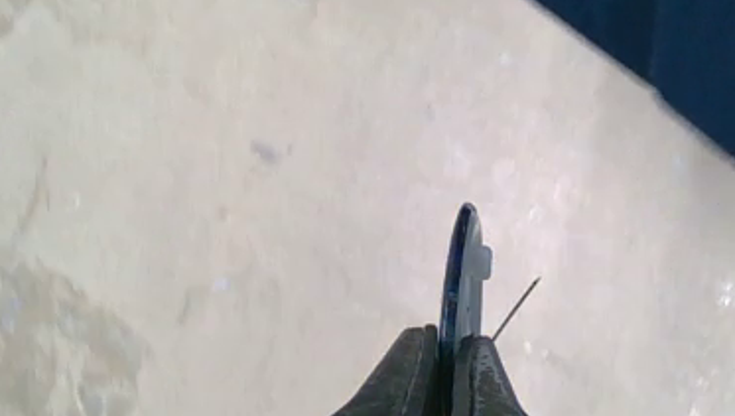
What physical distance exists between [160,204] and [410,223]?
3.97 inches

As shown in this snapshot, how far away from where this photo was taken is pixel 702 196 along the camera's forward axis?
0.226 metres

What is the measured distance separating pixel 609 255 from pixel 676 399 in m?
0.047

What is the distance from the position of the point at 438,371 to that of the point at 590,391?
150 millimetres

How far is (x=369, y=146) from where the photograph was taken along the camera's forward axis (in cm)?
27.6

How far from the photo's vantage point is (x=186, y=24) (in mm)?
302

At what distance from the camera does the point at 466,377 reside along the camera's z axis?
0.116 m

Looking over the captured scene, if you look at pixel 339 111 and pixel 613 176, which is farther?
pixel 339 111

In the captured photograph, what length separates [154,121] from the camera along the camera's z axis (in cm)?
31.7

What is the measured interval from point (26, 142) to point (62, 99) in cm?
2.7

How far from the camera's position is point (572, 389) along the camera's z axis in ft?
0.842

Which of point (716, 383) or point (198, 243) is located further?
point (198, 243)

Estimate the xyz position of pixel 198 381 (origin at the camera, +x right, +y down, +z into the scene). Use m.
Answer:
(-0.062, 0.065, 0.331)

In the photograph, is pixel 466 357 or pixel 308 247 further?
pixel 308 247

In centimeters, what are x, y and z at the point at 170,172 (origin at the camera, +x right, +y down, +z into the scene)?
(-6.9, -1.3, 31.7)

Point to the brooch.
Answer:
(464,265)

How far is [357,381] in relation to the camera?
0.295m

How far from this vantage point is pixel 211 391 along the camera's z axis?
0.328 m
